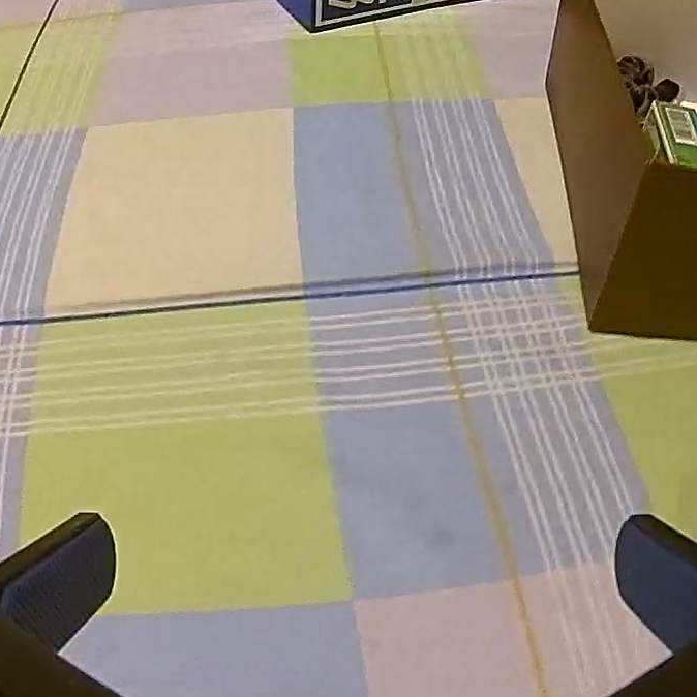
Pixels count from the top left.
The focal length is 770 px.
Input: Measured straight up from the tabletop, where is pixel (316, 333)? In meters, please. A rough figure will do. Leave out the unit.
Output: 0.00
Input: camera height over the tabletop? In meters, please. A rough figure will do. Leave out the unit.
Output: 0.32
